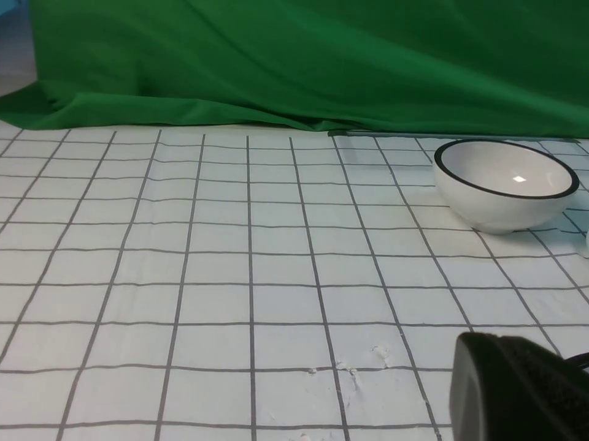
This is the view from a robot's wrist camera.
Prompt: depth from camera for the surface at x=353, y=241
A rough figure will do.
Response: 438 millimetres.

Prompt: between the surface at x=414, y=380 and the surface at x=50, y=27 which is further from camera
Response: The surface at x=50, y=27.

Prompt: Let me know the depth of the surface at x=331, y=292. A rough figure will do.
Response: 378 millimetres.

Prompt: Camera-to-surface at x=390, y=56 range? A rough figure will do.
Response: 620 millimetres.

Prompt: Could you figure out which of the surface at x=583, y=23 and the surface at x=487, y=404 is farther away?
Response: The surface at x=583, y=23.

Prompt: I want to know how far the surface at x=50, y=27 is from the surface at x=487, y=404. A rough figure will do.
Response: 619 millimetres.

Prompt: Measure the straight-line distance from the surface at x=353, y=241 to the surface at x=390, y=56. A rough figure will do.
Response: 276 millimetres.

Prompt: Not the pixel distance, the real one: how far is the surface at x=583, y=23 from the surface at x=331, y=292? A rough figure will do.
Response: 466 millimetres.

